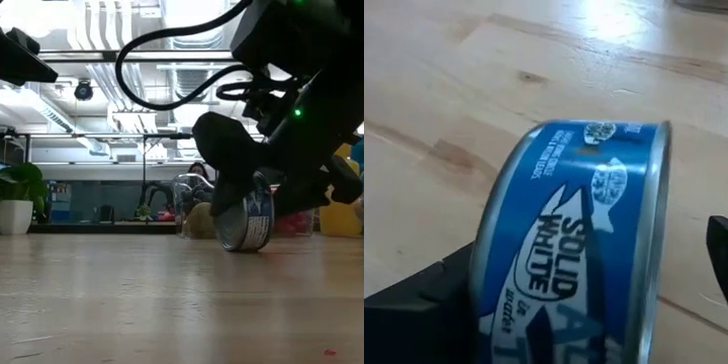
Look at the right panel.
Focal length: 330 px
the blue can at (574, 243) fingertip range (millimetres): 54
